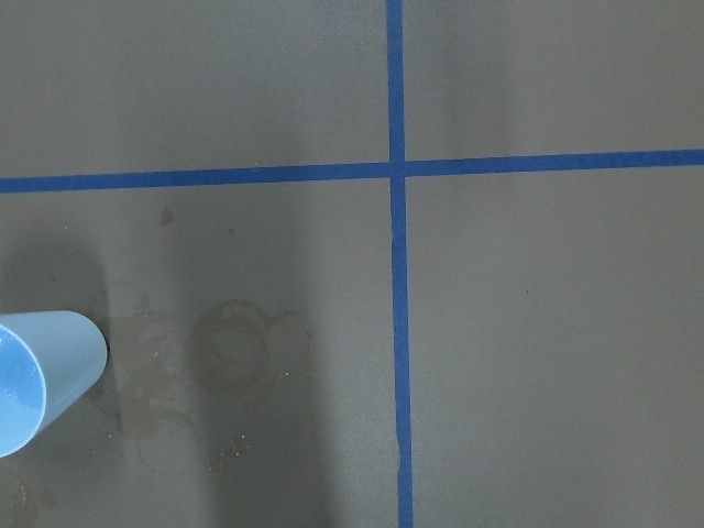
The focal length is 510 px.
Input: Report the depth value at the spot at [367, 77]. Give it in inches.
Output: 12.8 inches
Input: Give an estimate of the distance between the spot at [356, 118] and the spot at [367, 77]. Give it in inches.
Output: 1.0 inches
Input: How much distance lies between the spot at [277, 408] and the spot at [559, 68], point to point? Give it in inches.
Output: 11.3 inches
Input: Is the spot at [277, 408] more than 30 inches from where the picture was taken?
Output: no
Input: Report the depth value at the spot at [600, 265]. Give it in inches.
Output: 12.9 inches
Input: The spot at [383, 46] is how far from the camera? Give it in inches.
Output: 12.7 inches
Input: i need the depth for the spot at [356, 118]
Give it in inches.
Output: 12.9 inches
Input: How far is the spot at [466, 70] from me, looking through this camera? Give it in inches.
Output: 12.7 inches
